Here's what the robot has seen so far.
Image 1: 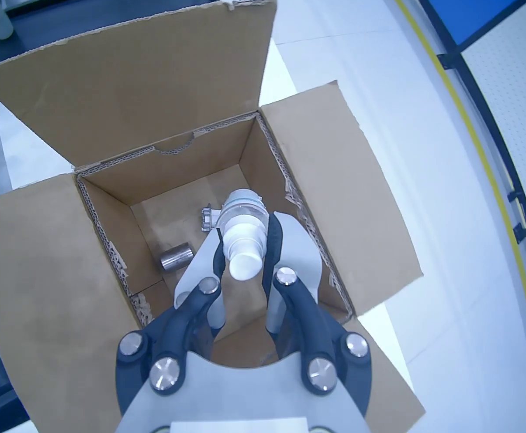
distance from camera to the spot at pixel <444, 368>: 1.209 metres.
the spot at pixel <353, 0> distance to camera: 1.480 metres.
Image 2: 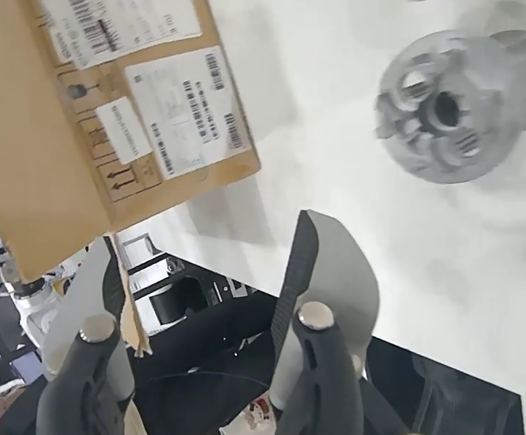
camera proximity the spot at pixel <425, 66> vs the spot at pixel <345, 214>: The spot at pixel <425, 66>.
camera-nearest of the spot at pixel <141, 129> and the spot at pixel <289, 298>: The spot at pixel <289, 298>.
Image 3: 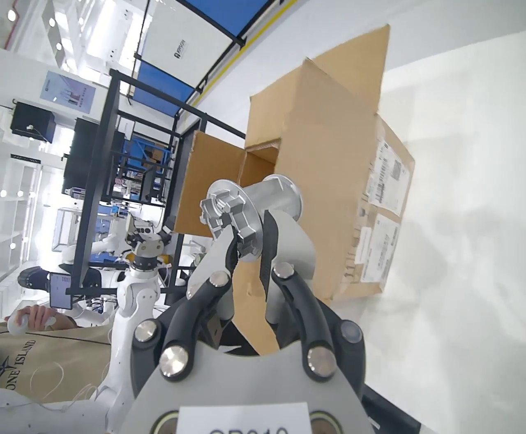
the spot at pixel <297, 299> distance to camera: 0.076 metres.
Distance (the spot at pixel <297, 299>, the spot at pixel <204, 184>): 0.373 metres.
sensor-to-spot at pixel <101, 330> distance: 0.655 metres.
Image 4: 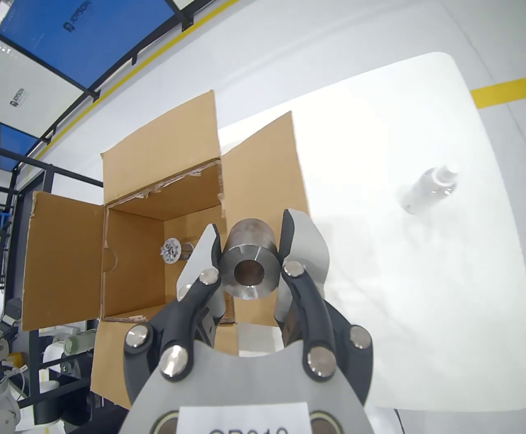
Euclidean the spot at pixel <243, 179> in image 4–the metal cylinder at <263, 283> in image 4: 0.173 metres.
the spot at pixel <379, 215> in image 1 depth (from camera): 0.292 metres.
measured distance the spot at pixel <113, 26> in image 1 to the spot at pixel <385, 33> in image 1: 2.095 metres.
